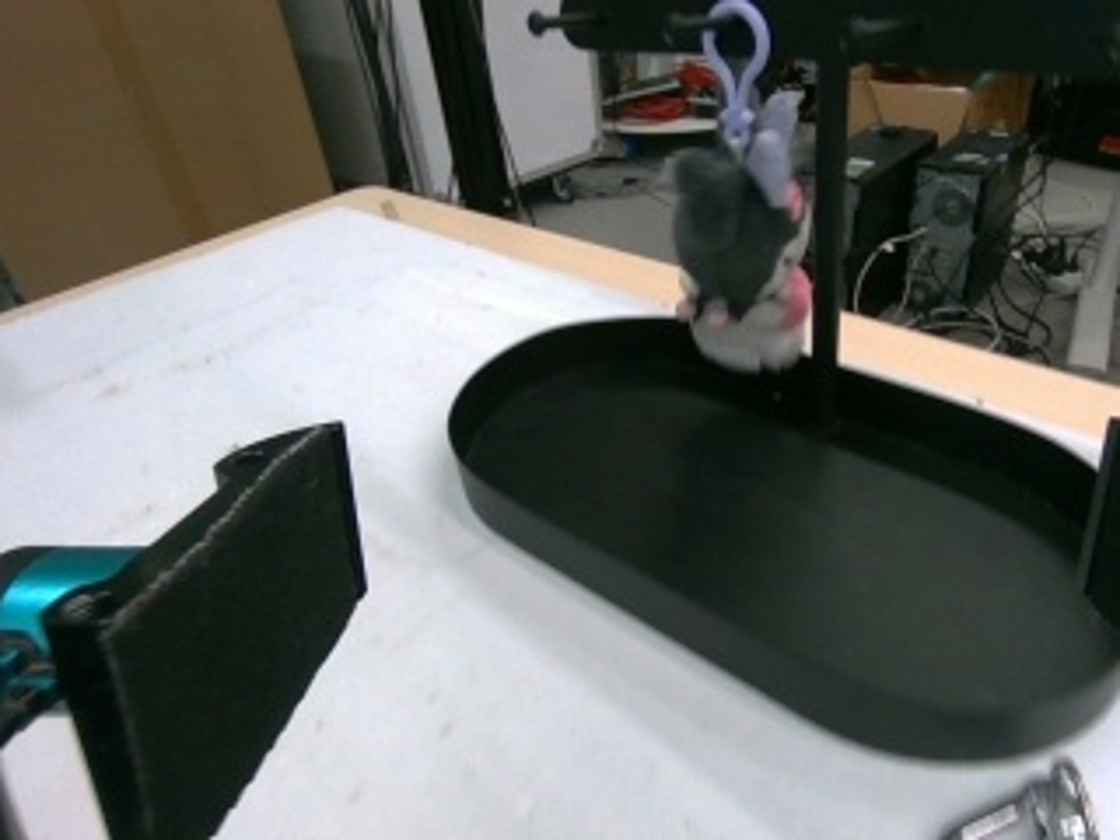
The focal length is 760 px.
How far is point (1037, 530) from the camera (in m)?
0.30
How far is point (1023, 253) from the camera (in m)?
1.92
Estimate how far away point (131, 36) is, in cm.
164.2
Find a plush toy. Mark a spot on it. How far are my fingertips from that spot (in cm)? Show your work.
Where the fingertips would meet: pixel (696, 463), depth: about 11.2 cm
Plush toy: pixel (743, 218), depth: about 30.0 cm
Ahead = object depth - fingertip depth = 30.0 - 11.2 = 18.8 cm
Right of the fingertips: about 3.3 cm
Down from the fingertips: about -8.5 cm
Straight-line distance = sqrt(ahead^2 + right^2 + down^2) = sqrt(18.8^2 + 3.3^2 + (-8.5)^2) = 20.9 cm
